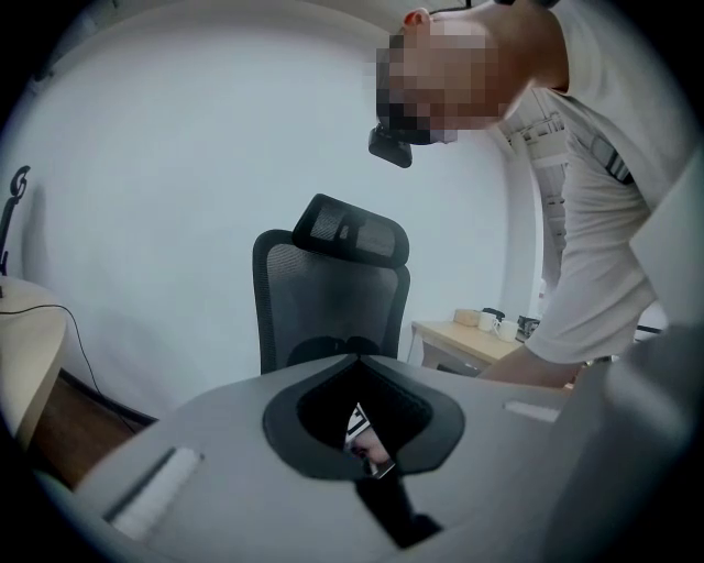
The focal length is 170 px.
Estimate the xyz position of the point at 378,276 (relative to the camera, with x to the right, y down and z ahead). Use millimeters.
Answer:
(81, -11, 518)

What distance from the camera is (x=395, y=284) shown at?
547 mm

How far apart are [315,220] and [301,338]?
0.317 meters

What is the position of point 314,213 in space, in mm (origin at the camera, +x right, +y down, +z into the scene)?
(-95, -162, 384)

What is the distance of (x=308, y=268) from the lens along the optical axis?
43.3cm

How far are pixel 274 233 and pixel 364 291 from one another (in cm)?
30.3

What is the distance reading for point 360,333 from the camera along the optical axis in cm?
51.1

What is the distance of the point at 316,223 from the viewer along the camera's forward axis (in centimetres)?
39.5

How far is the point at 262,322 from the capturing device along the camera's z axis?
378 millimetres

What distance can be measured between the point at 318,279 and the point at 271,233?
0.172m

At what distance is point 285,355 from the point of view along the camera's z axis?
1.333 feet

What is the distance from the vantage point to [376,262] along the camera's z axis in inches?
19.61

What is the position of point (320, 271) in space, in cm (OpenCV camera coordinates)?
(-8.9, -2.5, 44.8)

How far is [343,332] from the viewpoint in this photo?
49.0 cm

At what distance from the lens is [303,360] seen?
1.413 ft

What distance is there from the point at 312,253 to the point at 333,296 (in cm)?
13.4
